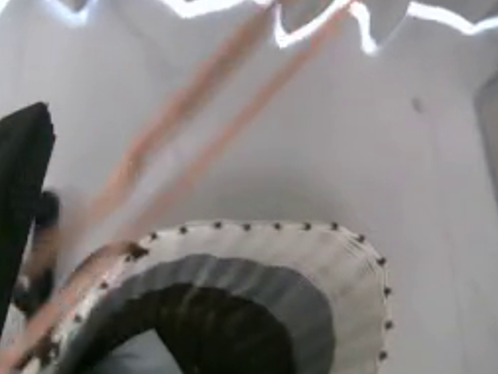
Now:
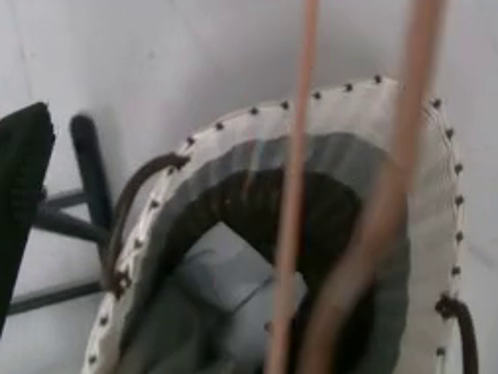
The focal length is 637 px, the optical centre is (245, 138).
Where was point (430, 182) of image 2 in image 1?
[360, 333]
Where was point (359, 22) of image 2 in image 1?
[328, 175]
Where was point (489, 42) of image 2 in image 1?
[440, 224]
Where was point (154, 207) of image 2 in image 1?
[102, 288]
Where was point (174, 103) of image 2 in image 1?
[139, 202]
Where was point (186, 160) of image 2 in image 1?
[144, 253]
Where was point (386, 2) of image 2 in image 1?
[357, 164]
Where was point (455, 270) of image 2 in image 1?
out of view
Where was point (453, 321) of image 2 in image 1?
out of view
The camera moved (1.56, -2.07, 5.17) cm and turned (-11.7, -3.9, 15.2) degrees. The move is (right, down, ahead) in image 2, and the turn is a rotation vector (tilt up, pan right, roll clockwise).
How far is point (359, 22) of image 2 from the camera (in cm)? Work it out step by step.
Same point in image 1: (328, 175)
Lens distortion: small
Without the rotation = (328, 175) rotated by (11.7, 3.9, -15.2) degrees = (363, 16)
Shift in y = 16 - 22 = -6 px, too small to triangulate
Depth ≈ 112.3 cm
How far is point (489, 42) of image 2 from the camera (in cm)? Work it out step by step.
Same point in image 1: (440, 224)
Lens distortion: small
Without the rotation = (440, 224) rotated by (11.7, 3.9, -15.2) degrees = (487, 34)
Shift in y = 34 - 42 = -8 px, too small to triangulate
Depth ≈ 113.5 cm
